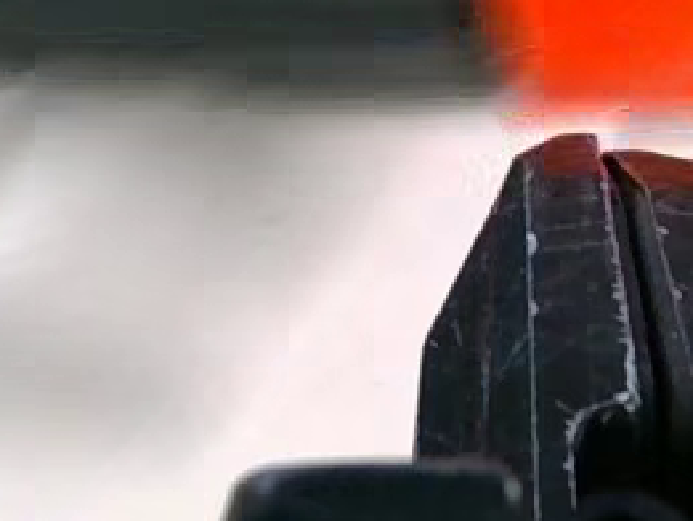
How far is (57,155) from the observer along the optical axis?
0.491 ft

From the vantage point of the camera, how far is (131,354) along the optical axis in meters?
0.136

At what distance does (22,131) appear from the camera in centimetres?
15.3

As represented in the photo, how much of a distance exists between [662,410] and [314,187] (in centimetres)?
7.5

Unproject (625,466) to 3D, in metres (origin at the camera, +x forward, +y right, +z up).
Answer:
(0.065, 0.017, -0.013)

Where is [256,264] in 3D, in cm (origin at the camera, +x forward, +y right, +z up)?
(13.5, -1.1, 0.0)

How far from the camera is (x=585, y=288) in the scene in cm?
7.2

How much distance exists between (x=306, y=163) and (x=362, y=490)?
0.081 meters

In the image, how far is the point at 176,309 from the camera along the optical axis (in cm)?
13.6

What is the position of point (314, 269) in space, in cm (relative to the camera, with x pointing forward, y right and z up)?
(13.2, -0.3, -0.1)

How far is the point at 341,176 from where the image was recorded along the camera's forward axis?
13.4 centimetres

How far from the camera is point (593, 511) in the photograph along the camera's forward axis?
0.061 meters

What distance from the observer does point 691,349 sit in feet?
0.218

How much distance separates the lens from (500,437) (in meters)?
0.062
